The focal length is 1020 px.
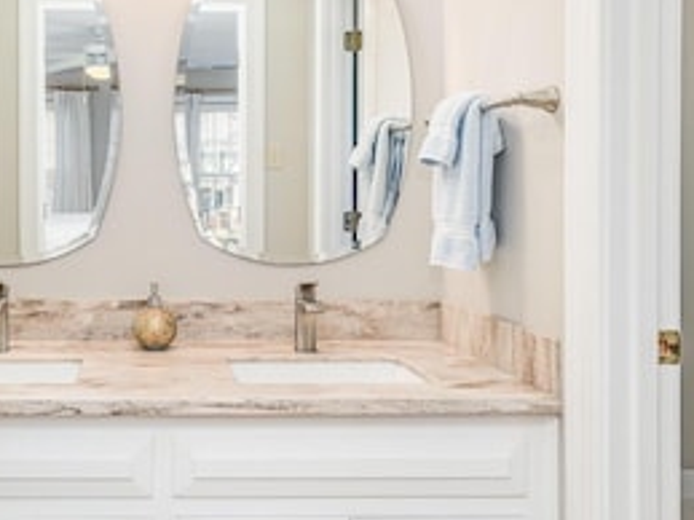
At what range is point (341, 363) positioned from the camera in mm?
2433

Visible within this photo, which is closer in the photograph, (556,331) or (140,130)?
(556,331)

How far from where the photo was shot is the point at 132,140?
2547mm

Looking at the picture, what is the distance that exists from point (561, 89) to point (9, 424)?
1.19m

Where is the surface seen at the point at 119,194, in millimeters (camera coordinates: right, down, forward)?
(-577, -166, 2548)

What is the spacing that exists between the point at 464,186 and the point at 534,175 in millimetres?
151

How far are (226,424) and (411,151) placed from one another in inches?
40.2

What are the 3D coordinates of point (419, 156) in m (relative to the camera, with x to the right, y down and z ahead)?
(0.16, -0.24, 2.44)

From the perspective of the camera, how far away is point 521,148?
2.21 metres

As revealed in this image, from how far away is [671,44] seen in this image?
72.0 inches

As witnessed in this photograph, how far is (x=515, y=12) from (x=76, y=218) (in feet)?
3.75

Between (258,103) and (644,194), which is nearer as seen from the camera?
(644,194)

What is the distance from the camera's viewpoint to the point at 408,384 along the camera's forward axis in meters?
2.18

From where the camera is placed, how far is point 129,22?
8.25 feet

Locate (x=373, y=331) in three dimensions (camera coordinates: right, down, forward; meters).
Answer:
(0.06, 0.18, 2.66)

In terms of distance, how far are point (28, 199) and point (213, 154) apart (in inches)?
19.0

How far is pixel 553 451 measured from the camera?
80.4 inches

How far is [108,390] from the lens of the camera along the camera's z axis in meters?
1.96

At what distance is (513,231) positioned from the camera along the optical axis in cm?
225

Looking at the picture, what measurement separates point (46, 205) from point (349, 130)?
0.79 meters

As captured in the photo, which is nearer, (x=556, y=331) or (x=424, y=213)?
(x=556, y=331)
